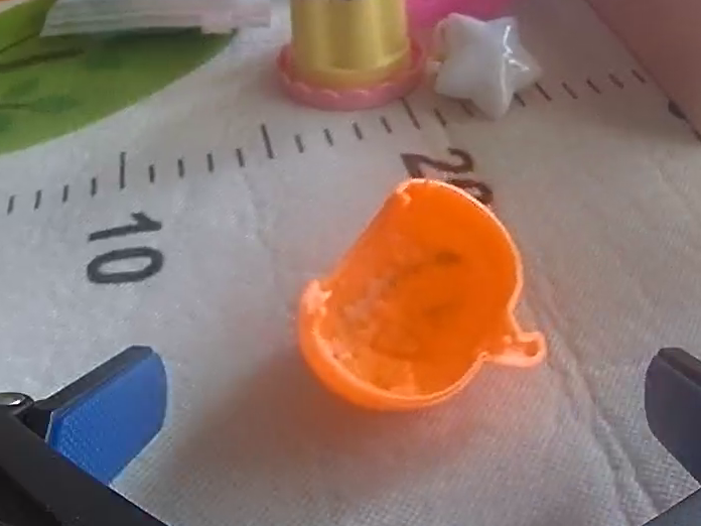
Input: Which side, right or left, should the arm veer to deliberately nudge the white star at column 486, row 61?
Output: Right
Input: If an object sitting exactly at the photo's centre swapped places with the white star, which way would that object move, right or left?
Output: Right
